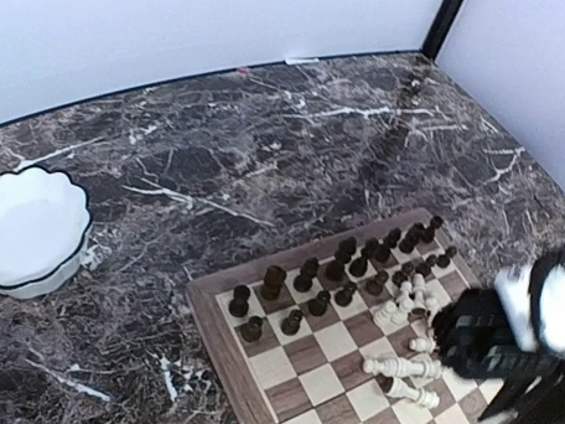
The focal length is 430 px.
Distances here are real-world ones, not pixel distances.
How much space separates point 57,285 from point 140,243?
0.094 metres

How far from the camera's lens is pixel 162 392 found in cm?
31.9

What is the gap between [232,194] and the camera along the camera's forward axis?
0.469 m

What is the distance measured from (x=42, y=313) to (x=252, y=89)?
41.5cm

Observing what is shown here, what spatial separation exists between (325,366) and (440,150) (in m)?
0.402

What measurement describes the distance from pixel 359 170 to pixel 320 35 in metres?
0.306

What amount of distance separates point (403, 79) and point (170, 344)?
0.600 meters

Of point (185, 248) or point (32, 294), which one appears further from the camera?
point (185, 248)

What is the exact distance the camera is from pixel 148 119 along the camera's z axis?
0.521m

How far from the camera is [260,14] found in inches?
23.89

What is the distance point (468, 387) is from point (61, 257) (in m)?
0.404

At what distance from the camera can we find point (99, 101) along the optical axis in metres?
0.528

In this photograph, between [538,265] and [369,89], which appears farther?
[369,89]

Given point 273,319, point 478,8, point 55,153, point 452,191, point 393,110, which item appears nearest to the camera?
point 273,319

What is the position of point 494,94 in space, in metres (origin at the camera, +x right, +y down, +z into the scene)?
(0.434, -0.245, 0.780)

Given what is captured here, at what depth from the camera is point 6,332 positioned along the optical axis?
31.6 centimetres

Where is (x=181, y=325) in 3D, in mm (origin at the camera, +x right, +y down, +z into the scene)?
(-90, 100, 361)

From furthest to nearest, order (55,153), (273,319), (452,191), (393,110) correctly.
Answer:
1. (393,110)
2. (452,191)
3. (55,153)
4. (273,319)

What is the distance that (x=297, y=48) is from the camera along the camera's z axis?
702 millimetres

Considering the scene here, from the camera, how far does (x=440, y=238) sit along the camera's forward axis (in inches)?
17.99

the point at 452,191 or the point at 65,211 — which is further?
the point at 452,191

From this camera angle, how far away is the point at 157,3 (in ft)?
1.661

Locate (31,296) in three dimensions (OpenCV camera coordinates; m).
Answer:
(-0.228, 0.074, 0.335)
